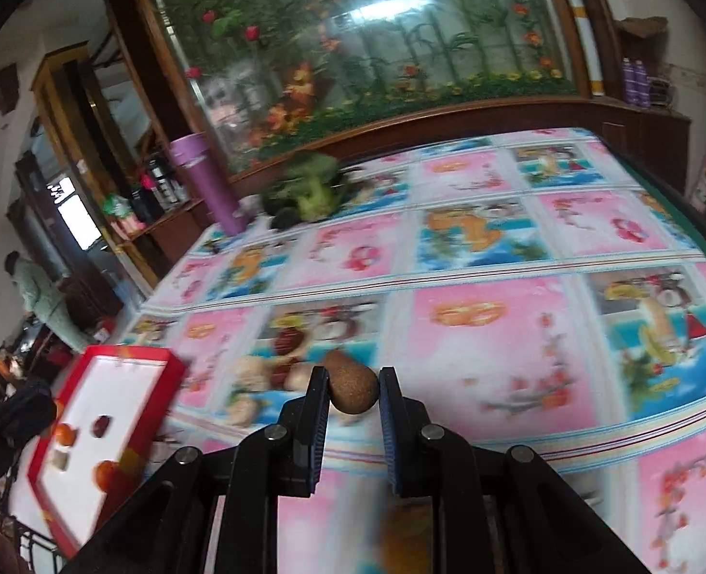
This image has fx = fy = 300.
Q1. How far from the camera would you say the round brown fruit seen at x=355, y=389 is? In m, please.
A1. 0.109 m

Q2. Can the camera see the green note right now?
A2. No

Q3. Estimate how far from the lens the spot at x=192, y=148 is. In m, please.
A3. 0.436 m

